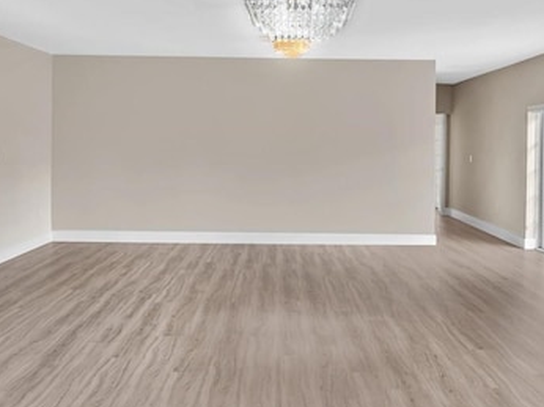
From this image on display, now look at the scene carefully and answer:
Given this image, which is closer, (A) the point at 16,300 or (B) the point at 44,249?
(A) the point at 16,300

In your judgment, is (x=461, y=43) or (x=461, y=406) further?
(x=461, y=43)

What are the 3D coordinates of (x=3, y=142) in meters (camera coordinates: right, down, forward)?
(-2.98, -0.70, 5.86)

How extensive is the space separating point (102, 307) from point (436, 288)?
9.99 ft

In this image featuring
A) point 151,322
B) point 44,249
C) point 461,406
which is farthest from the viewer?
point 44,249

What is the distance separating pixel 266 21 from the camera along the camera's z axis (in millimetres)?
3771

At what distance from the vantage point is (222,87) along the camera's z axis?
6912mm

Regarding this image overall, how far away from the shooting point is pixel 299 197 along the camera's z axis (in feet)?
23.1

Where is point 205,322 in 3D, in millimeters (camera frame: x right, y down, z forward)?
(-502, 900, 4096)

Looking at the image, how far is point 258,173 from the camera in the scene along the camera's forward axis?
7030mm

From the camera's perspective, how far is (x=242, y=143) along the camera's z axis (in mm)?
6988

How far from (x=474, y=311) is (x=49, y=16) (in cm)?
457

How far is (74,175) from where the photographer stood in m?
7.11

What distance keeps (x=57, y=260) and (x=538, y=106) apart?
6111 millimetres

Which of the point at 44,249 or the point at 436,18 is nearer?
the point at 436,18

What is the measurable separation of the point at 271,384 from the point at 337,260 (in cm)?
323

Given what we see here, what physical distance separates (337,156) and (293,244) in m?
1.33

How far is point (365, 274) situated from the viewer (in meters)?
5.57

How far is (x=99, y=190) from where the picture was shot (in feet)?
23.4

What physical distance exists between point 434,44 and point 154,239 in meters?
4.39

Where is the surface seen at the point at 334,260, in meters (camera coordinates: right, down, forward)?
(0.75, 0.66, 6.21)

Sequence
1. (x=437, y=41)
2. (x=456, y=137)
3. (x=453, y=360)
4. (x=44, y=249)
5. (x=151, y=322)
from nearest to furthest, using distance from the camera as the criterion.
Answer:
1. (x=453, y=360)
2. (x=151, y=322)
3. (x=437, y=41)
4. (x=44, y=249)
5. (x=456, y=137)

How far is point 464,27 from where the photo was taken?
4.77 metres
